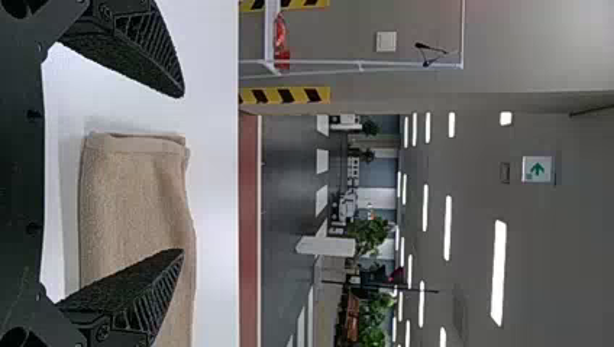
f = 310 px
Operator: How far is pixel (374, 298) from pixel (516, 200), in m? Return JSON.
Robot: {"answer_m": 8.55}
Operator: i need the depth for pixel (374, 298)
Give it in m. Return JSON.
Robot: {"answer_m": 10.90}
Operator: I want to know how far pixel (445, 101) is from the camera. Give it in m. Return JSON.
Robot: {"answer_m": 2.18}
